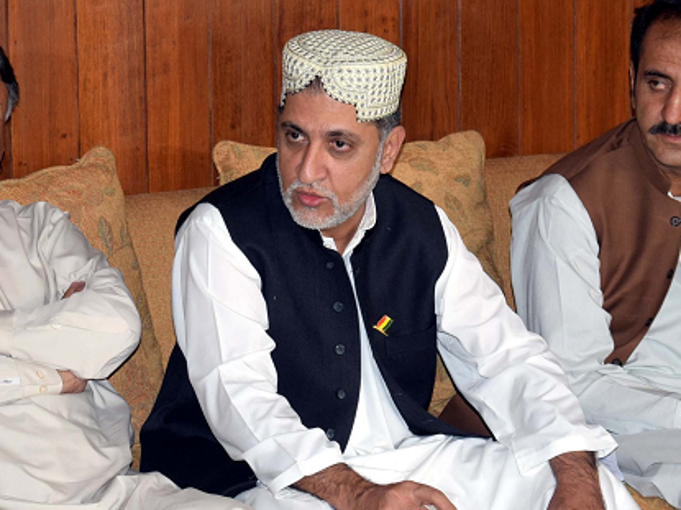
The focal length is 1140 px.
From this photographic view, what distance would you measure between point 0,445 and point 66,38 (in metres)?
1.27

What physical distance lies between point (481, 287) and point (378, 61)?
0.58 metres

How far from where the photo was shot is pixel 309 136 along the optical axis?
2.40 metres

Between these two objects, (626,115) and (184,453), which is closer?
(184,453)

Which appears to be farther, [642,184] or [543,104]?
[543,104]

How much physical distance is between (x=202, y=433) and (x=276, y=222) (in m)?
0.48

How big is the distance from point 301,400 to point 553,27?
76.7 inches

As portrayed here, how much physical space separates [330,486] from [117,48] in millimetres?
1517

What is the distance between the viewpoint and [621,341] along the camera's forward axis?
2852 mm

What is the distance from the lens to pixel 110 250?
2.78 m

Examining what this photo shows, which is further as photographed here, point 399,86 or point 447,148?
point 447,148

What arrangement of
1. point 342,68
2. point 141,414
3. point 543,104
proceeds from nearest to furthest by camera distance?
1. point 342,68
2. point 141,414
3. point 543,104

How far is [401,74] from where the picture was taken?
8.10 ft

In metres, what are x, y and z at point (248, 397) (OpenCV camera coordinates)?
(-0.18, 0.28, 2.24)

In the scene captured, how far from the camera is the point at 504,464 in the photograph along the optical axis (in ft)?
7.80

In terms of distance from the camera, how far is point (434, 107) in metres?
3.66

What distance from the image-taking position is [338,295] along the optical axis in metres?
2.44

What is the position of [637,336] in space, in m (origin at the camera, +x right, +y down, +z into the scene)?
(0.74, 0.20, 2.86)

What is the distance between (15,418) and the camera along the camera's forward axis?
2270 millimetres

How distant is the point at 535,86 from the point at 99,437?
2078 millimetres

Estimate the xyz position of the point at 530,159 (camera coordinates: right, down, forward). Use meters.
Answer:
(0.60, -0.30, 3.58)

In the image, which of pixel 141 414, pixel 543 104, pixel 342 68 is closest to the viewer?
pixel 342 68

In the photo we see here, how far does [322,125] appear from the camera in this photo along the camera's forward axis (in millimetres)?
2384
